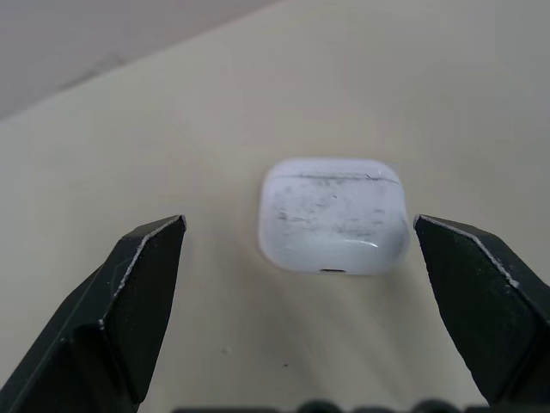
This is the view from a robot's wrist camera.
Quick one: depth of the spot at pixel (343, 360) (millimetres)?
96 mm from the camera.
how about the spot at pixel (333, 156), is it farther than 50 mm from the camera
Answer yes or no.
yes
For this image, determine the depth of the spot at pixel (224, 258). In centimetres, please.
Approximately 10.7 cm.
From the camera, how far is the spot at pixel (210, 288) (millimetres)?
Estimated at 100 mm.
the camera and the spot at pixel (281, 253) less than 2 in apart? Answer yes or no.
no
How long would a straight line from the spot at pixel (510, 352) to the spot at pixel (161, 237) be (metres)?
Best guess: 0.076 m.
